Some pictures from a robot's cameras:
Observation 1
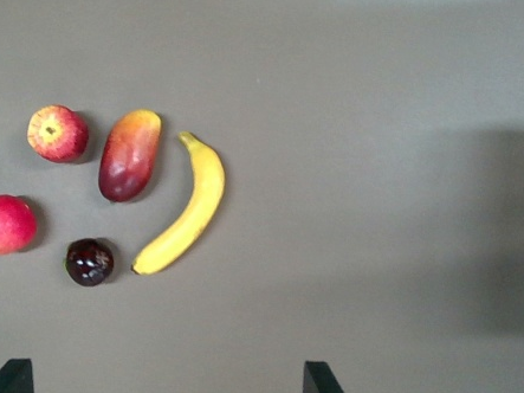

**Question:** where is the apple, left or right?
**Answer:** Left.

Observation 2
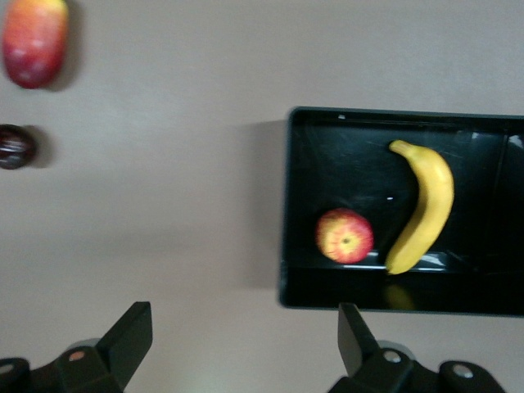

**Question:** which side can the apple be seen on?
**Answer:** Right.

